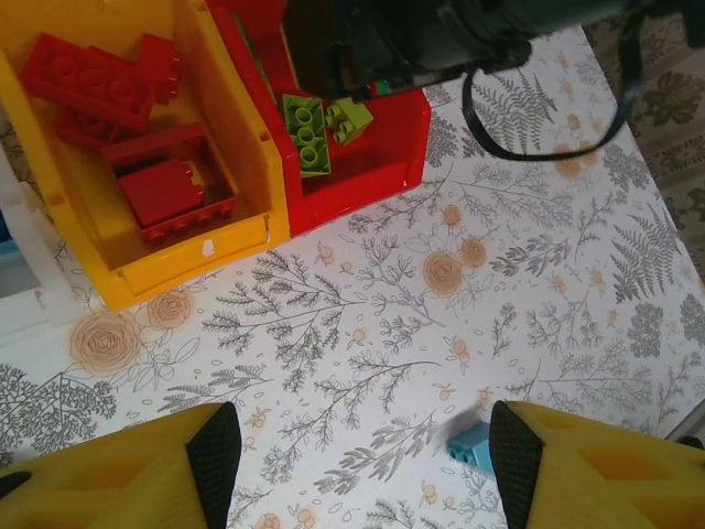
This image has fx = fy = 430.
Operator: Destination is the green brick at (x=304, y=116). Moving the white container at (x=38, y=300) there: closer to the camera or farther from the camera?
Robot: farther
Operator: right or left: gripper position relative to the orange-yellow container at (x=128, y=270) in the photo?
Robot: right
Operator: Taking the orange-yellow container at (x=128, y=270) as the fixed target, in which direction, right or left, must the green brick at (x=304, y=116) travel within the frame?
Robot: left
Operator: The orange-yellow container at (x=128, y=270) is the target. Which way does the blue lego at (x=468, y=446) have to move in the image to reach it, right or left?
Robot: left
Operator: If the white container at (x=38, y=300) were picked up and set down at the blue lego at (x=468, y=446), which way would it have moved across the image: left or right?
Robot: right
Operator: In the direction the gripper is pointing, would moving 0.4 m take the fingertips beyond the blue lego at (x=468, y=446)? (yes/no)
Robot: yes
